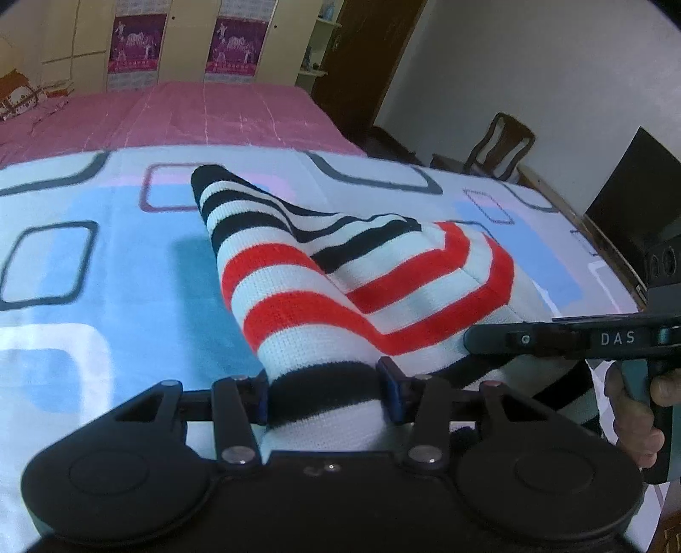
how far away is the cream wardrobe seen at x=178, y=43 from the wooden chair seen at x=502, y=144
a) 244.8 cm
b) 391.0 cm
a) 244.8 cm
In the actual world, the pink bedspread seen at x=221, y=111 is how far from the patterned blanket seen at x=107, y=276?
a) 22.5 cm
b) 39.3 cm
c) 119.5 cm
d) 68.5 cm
c) 119.5 cm
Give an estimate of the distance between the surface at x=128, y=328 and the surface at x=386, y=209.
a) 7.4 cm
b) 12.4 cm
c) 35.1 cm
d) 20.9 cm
c) 35.1 cm
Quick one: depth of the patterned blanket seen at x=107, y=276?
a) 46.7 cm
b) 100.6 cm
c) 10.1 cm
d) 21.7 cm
d) 21.7 cm
